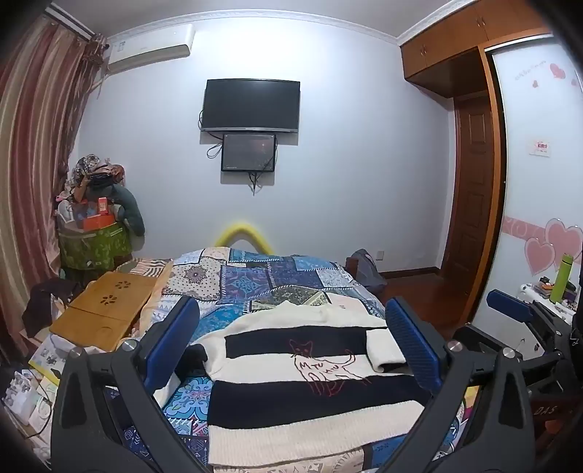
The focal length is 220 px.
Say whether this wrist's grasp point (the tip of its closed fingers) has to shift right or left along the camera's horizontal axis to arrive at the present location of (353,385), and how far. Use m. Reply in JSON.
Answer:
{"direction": "right", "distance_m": 0.109}

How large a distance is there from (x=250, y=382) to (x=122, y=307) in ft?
2.02

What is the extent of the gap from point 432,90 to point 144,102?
2.80 m

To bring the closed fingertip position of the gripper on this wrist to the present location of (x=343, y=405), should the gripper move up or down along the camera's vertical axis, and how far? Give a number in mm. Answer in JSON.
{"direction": "down", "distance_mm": 223}

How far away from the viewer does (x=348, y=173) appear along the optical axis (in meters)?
1.78

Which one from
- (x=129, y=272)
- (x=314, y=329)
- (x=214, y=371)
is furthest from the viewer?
(x=129, y=272)

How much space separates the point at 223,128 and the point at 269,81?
1.690 ft

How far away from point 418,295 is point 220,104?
7.556 ft

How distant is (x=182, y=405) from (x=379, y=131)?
213.3 cm

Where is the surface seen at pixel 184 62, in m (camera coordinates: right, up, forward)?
(-0.901, 1.454, 1.294)

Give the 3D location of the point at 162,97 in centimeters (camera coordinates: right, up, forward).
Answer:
(-106.3, 113.1, 135.2)

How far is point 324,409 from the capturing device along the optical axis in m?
0.25

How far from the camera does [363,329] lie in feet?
1.67

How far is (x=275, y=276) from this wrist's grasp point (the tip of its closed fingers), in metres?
0.82

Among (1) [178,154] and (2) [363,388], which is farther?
(1) [178,154]

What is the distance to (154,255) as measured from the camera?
166.5cm

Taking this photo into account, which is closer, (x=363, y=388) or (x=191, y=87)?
(x=363, y=388)

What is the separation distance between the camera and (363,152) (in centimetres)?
175.6

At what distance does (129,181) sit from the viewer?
1471 millimetres

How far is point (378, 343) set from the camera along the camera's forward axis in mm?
425

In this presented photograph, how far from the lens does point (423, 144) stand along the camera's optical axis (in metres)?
1.83

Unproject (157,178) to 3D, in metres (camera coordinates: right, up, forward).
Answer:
(-1.078, 0.455, 1.521)

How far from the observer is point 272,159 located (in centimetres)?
157.6

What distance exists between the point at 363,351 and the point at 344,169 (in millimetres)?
1576

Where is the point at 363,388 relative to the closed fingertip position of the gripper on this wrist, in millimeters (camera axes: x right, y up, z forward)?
(121, -226, 169)

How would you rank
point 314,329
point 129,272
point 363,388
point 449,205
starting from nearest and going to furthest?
point 363,388 < point 314,329 < point 129,272 < point 449,205

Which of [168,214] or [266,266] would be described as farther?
[168,214]
